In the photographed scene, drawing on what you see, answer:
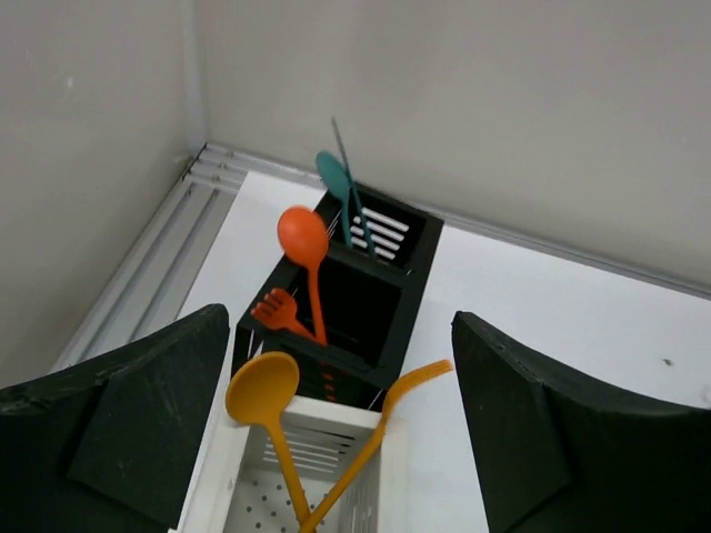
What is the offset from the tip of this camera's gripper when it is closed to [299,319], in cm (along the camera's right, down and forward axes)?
(-3.5, 1.9, 17.4)

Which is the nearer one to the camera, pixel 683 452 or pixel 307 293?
pixel 683 452

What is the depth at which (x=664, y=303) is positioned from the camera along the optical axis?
62.2 centimetres

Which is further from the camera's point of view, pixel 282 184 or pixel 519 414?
pixel 282 184

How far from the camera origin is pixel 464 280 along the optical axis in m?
0.545

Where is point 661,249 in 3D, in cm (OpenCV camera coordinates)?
(46.7, -3.3, 65.9)

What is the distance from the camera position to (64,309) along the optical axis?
0.396m

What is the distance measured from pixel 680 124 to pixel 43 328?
711 millimetres

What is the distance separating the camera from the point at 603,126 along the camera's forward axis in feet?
1.748

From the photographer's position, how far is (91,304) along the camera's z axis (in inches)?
17.18

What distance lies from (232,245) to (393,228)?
0.620 ft

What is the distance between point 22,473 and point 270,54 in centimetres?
55.1

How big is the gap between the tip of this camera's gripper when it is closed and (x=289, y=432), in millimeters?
140

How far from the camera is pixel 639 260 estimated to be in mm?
679

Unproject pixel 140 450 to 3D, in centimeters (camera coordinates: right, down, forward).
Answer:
(-4.6, 3.9, 9.3)

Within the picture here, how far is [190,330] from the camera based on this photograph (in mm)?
121

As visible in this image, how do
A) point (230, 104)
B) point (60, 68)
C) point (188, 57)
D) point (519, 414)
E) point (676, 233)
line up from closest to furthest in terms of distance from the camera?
point (519, 414), point (60, 68), point (188, 57), point (230, 104), point (676, 233)

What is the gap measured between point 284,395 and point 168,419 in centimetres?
13.0

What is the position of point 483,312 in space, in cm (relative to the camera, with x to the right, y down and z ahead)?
(15.2, 5.0, 51.6)

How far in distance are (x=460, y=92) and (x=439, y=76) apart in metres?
0.034

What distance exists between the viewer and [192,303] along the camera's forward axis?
0.424 metres

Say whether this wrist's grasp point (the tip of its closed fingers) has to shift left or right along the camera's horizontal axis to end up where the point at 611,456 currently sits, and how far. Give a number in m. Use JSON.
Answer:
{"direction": "right", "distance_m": 0.039}

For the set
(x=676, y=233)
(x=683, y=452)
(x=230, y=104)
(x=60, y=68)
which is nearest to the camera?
(x=683, y=452)

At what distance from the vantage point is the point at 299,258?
1.006ft

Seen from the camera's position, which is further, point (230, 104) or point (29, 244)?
point (230, 104)

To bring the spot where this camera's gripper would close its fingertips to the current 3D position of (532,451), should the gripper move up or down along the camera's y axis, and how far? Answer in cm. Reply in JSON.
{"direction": "down", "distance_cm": 1.7}

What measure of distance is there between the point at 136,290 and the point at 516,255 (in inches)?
18.77
